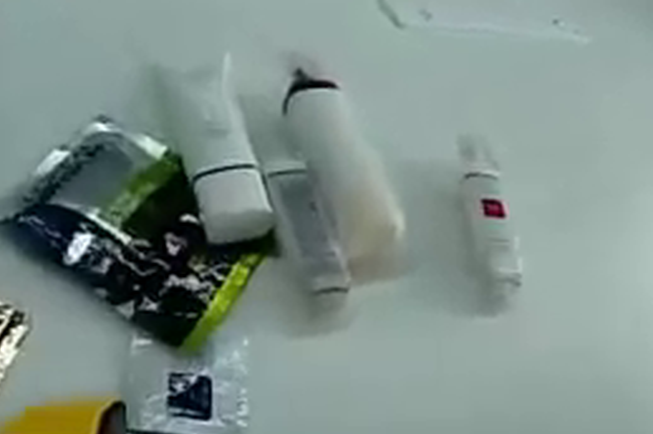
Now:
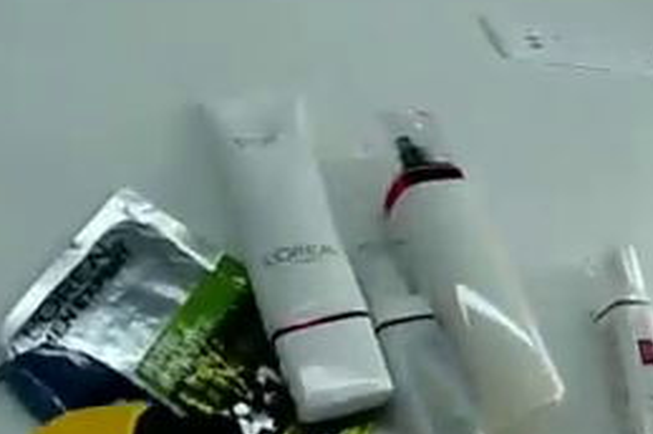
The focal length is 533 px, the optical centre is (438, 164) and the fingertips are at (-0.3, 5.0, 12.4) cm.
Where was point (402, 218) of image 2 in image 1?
[291, 116]
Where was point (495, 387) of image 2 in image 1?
[349, 217]
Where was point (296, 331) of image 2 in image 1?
[205, 176]
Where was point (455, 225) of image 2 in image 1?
[326, 117]
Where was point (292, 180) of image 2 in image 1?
[211, 93]
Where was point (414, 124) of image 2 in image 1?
[306, 59]
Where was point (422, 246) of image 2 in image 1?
[302, 131]
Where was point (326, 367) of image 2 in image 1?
[225, 199]
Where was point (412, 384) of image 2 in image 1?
[286, 213]
